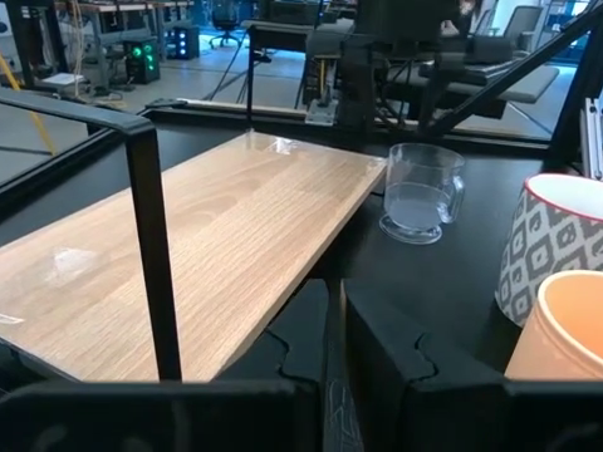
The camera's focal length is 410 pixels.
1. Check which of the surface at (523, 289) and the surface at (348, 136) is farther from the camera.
surface at (348, 136)
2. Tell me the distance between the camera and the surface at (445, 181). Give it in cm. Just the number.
39.7
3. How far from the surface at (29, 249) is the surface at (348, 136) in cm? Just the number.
53.7
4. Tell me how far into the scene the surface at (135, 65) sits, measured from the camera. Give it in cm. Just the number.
403.2
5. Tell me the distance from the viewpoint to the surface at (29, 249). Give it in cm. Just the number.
28.1
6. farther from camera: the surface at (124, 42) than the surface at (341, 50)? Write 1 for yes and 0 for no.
1
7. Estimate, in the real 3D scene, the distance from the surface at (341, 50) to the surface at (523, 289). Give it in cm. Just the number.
25.8
